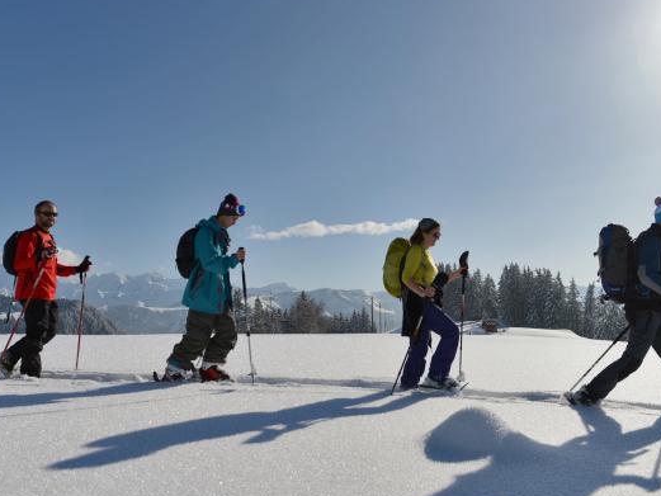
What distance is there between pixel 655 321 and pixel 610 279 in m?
0.59

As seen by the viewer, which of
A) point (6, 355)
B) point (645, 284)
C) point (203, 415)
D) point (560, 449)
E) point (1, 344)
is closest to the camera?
point (560, 449)

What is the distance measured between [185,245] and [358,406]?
278 centimetres

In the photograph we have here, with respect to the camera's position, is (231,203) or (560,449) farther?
(231,203)

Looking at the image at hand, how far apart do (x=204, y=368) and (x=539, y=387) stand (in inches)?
157

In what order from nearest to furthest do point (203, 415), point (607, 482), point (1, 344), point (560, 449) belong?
point (607, 482) < point (560, 449) < point (203, 415) < point (1, 344)

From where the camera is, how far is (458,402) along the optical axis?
4.36 meters

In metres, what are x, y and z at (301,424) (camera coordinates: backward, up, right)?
(-3.55, -1.33, -0.22)

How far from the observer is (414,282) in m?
5.20

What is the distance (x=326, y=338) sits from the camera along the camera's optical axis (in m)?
12.8

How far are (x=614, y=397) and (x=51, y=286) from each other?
22.3ft

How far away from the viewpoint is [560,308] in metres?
72.8

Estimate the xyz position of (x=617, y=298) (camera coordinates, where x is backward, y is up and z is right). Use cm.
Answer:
(-475, -54, 304)

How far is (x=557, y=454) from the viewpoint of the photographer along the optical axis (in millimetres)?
2937

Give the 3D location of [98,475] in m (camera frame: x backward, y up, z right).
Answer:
(-2.44, -1.15, -1.17)

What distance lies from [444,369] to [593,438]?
75.7 inches

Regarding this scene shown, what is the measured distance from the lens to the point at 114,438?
3017 millimetres

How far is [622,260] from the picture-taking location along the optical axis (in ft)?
15.6

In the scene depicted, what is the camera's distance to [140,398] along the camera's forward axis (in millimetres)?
4328

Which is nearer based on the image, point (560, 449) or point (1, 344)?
point (560, 449)

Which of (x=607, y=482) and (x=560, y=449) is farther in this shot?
(x=560, y=449)

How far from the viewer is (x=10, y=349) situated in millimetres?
5636

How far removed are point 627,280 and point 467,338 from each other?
1092 centimetres
